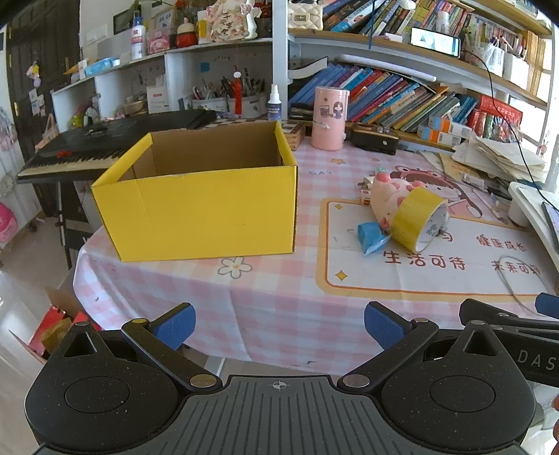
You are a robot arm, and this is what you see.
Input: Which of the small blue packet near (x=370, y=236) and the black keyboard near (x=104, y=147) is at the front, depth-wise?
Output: small blue packet
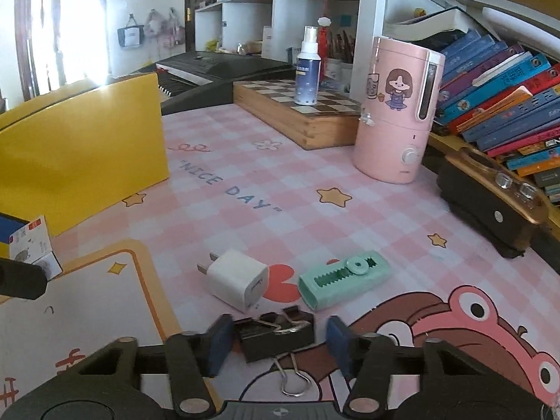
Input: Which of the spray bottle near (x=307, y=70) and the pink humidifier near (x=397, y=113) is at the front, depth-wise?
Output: pink humidifier
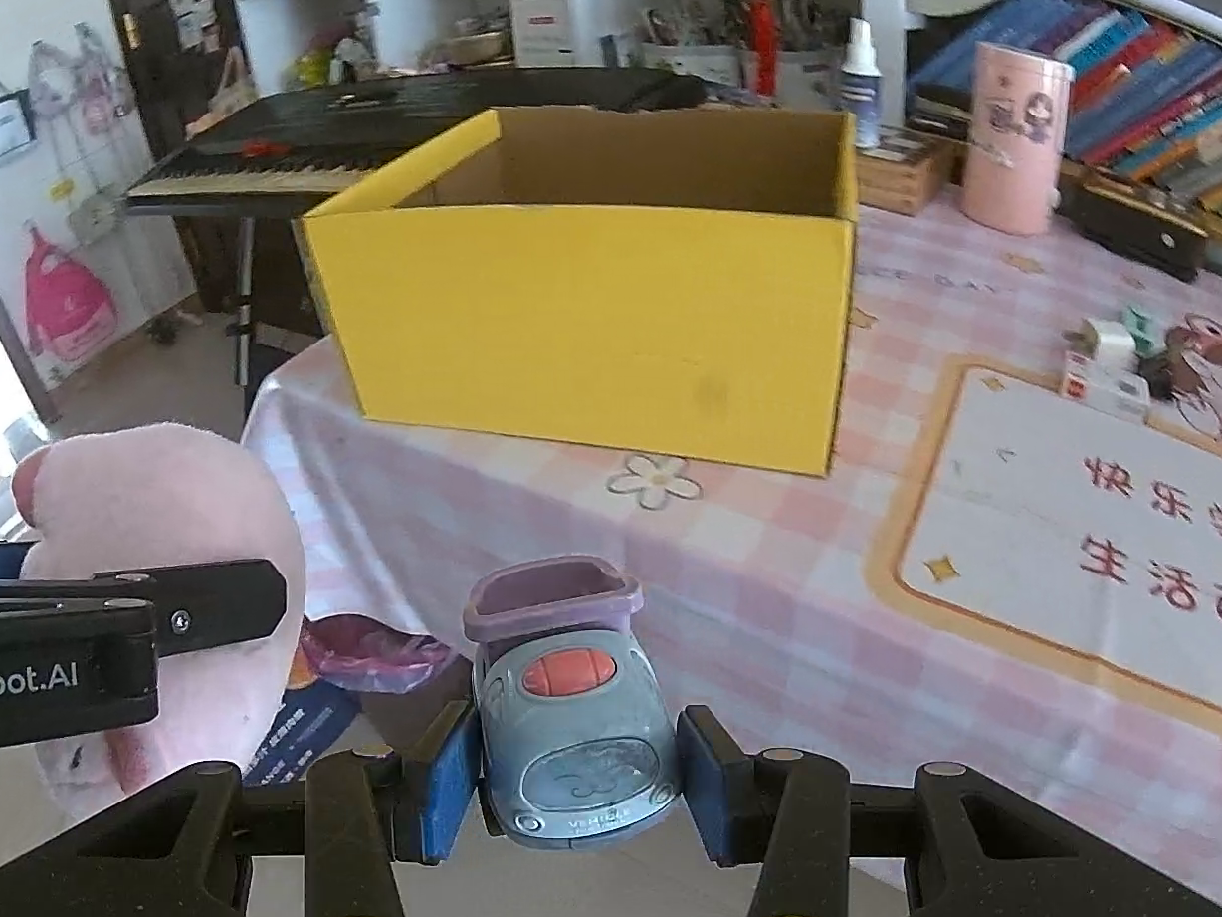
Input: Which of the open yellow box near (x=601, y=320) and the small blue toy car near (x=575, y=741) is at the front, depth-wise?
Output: small blue toy car
